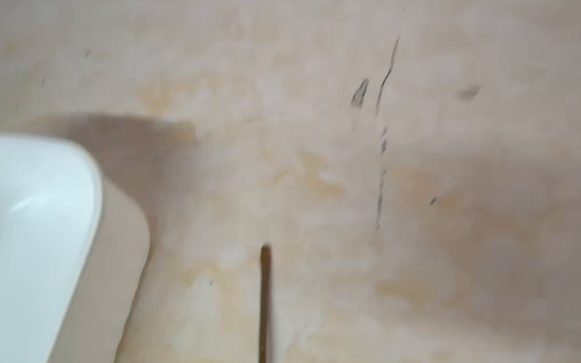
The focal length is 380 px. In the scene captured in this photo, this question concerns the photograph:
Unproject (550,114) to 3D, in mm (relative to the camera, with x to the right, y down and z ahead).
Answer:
(177, -42, 251)

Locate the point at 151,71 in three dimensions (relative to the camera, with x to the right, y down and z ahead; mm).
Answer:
(-128, -93, 391)

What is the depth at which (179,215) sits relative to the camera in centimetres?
30.1

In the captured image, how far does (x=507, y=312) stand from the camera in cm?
20.4

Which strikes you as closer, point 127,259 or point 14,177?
point 127,259

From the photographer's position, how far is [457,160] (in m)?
0.256

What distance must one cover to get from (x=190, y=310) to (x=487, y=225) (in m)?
0.203

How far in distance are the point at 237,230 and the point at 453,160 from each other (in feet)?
0.520

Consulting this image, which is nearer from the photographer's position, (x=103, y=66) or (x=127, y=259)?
(x=127, y=259)

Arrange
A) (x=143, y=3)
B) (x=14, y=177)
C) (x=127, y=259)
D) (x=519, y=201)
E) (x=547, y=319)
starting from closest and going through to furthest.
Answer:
(x=547, y=319) < (x=519, y=201) < (x=127, y=259) < (x=14, y=177) < (x=143, y=3)

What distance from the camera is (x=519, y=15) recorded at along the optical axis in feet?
0.975

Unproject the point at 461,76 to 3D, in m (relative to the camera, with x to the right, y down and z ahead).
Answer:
(0.129, -0.072, 0.286)

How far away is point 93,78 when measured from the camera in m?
0.414

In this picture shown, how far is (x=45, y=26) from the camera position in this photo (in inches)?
18.94

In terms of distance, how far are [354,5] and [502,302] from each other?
262 millimetres

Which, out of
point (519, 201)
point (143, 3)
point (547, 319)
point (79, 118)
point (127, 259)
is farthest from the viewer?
point (143, 3)

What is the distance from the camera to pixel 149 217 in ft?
1.012

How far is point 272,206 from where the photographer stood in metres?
0.280

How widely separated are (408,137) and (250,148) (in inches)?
4.78

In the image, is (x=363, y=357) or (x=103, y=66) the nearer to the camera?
(x=363, y=357)

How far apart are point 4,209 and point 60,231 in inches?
1.49

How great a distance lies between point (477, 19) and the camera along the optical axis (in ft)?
1.008

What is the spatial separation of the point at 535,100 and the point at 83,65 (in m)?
0.416
